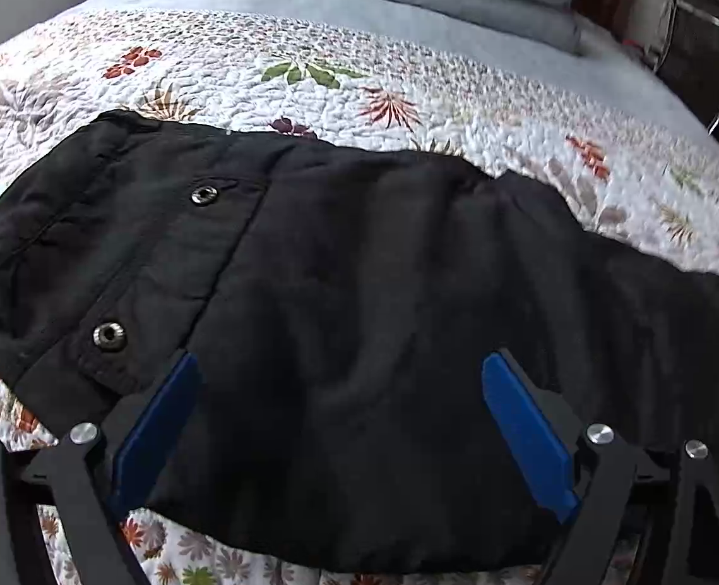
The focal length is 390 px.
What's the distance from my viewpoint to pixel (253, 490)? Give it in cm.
Its depth is about 12.0cm.
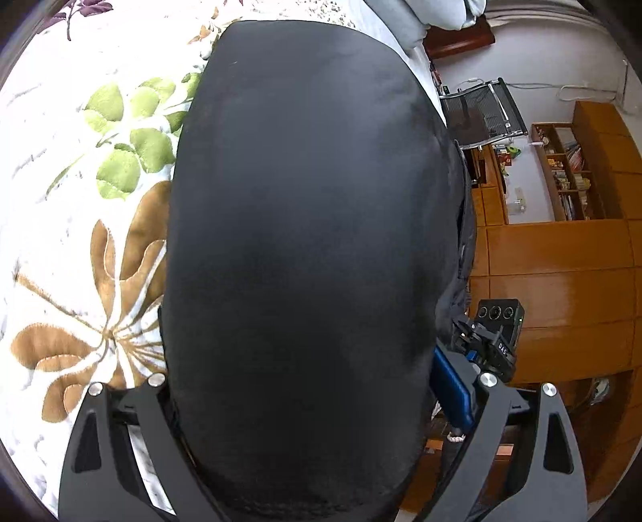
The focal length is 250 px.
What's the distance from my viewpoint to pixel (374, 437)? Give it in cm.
Its depth is about 7.7cm.
